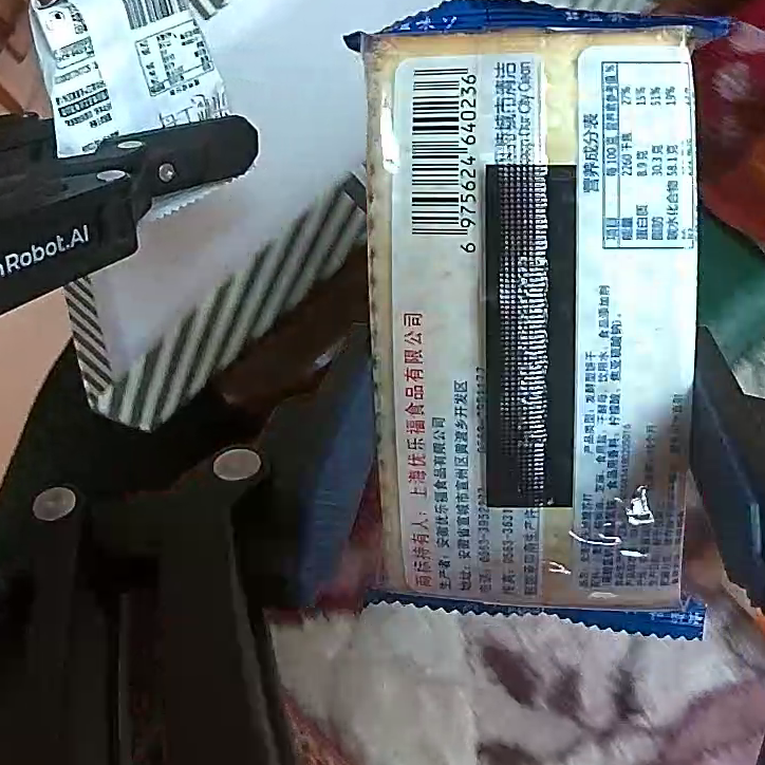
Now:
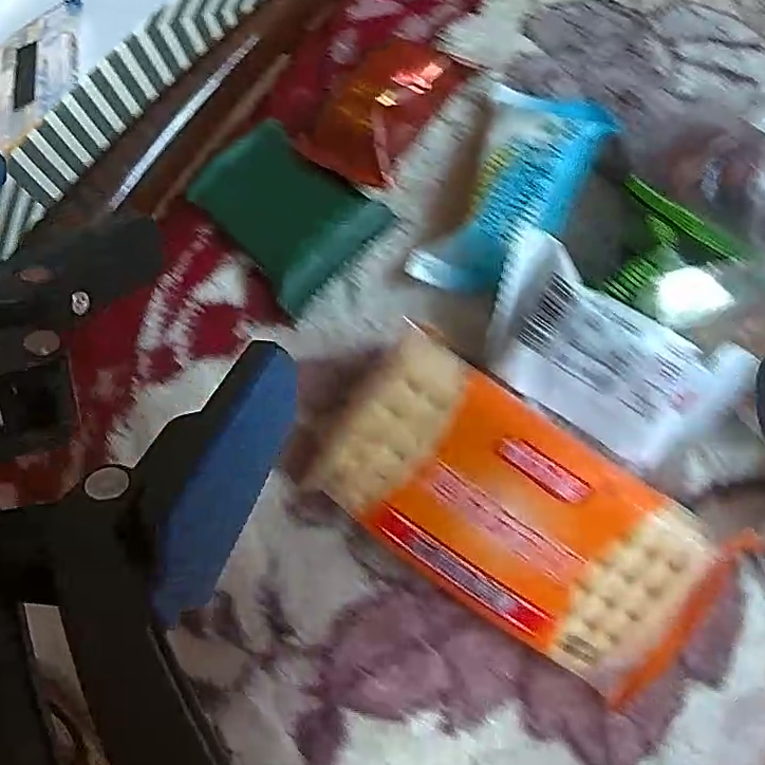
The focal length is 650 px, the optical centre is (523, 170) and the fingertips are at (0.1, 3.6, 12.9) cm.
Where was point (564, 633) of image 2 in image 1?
out of view
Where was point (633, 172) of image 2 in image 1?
out of view
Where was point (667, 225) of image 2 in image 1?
out of view
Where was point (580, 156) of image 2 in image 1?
out of view
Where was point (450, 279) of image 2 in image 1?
out of view
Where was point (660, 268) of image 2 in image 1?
out of view
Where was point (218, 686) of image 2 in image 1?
[534, 753]
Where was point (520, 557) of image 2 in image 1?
out of view
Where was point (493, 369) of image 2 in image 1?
out of view
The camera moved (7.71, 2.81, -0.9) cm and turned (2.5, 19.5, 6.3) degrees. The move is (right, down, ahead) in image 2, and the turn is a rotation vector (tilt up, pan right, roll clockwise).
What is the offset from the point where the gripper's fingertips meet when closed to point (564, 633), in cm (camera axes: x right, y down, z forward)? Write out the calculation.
Same point in image 1: out of view, so can't triangulate
Depth by eye: about 14.4 cm
Right of the camera: about 1.1 cm
Down from the camera: about 12.6 cm
From the fingertips = (right, down, depth) - fingertips = (1.1, 12.6, 14.4) - (0.1, 3.6, 12.9) = (1.0, 9.0, 1.5) cm
Would the fingertips close on that exact spot? no
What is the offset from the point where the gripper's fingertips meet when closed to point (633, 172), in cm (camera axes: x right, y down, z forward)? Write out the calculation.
Same point in image 1: out of view, so can't triangulate
Depth by eye: about 21.1 cm
Right of the camera = (x - centre x) * depth / focal length = (633 - 523) * 21.1 / 650 = 3.6 cm
Down from the camera = (y - centre y) * depth / focal length = (172 - 170) * 21.1 / 650 = 0.1 cm
From the fingertips = (right, down, depth) - fingertips = (3.6, 0.1, 21.1) - (0.1, 3.6, 12.9) = (3.5, -3.5, 8.2) cm
Would the fingertips close on that exact spot? no
